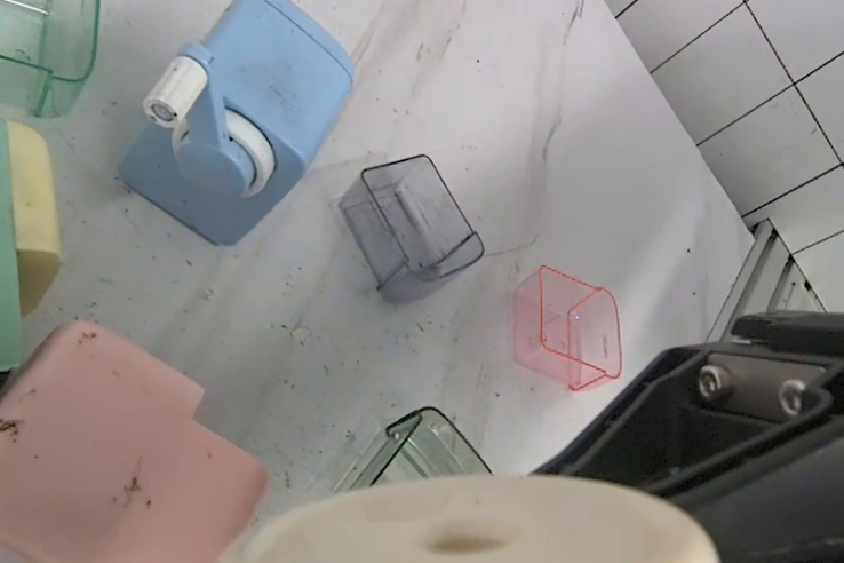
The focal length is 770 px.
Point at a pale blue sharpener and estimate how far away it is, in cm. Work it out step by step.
Position in the image: (247, 98)
Endpoints: (166, 211), (311, 19)
Span in the image = √((311 - 166)² + (211 - 19)²) = 241 px
Actual span ≈ 9.3 cm
Distance = focal length × actual span / span in the image = 770 × 9.3 / 241 = 29.7 cm
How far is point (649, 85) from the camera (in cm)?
70.3
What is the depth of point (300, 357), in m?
0.340
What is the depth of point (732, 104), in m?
0.706
